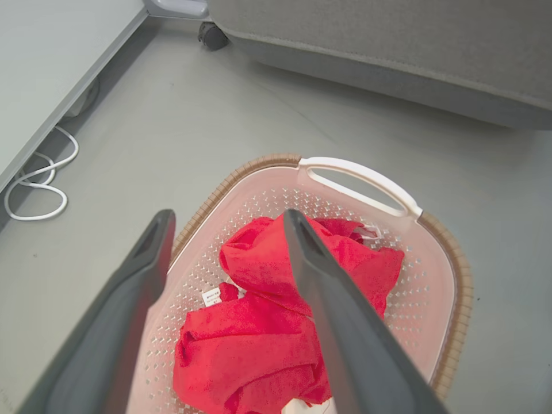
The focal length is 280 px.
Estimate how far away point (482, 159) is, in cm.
39.1
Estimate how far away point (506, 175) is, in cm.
37.3
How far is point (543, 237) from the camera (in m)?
0.333
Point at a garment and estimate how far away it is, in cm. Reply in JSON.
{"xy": [249, 365], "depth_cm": 24.7}
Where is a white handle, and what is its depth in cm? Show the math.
Location: (323, 163)
Opposite edges: (307, 158), (421, 210)
Apparent size = √((421 - 307)² + (210 - 158)²) = 125 px
Actual size ≈ 10.8 cm
Distance from the camera = focal length · actual size / apparent size = 280 · 10.8 / 125 = 24.2 cm
